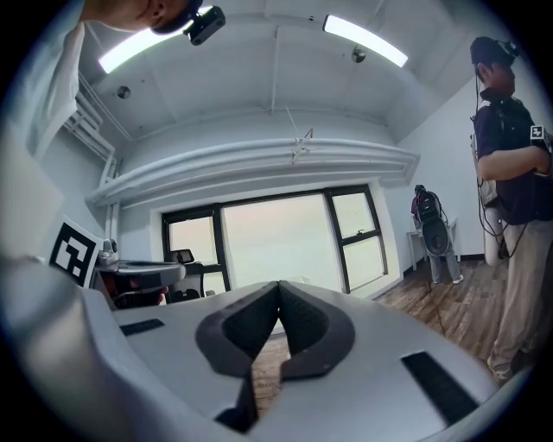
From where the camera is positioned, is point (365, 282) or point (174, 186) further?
point (365, 282)

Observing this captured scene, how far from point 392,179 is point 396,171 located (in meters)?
0.283

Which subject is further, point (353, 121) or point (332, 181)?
point (353, 121)

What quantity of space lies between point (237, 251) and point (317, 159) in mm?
1648

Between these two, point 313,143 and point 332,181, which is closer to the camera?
point 313,143

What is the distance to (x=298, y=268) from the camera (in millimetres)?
1802

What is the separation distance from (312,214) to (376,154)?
136.2cm

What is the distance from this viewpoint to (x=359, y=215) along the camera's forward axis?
2.058m

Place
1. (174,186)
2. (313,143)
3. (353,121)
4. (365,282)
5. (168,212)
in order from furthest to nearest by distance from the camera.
(353,121), (365,282), (168,212), (174,186), (313,143)

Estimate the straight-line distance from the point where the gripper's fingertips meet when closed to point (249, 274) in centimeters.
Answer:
181.8

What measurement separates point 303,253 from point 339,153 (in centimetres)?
145.6

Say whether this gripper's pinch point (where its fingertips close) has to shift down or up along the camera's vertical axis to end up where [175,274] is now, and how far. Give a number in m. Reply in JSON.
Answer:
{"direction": "down", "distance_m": 0.031}

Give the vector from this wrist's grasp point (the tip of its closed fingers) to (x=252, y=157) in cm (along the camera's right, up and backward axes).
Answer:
(-27.0, 69.7, -121.8)

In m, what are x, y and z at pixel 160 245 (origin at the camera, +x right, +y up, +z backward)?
(-1.736, -0.424, -1.505)

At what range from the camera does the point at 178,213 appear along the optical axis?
1.699 meters

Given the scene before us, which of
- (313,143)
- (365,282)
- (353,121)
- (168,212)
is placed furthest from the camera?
(353,121)

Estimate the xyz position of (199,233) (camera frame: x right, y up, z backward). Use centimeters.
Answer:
(-116.0, -24.5, -173.1)

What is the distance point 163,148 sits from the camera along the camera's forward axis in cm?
146.5

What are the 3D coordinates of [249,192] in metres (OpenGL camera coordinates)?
(-0.374, 0.320, -1.636)

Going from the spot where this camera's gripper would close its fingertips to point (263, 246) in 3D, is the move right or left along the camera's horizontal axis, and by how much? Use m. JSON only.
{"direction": "left", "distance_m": 0.197}

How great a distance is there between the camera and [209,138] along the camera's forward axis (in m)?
1.574

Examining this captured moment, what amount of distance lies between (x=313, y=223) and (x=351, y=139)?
159.9 centimetres

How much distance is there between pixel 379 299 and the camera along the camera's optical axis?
134.7cm

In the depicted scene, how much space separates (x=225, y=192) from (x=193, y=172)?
451 millimetres

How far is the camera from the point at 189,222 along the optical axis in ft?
5.713

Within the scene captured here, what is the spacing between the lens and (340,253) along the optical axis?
1.815 metres

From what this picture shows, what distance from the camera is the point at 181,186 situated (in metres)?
1.500
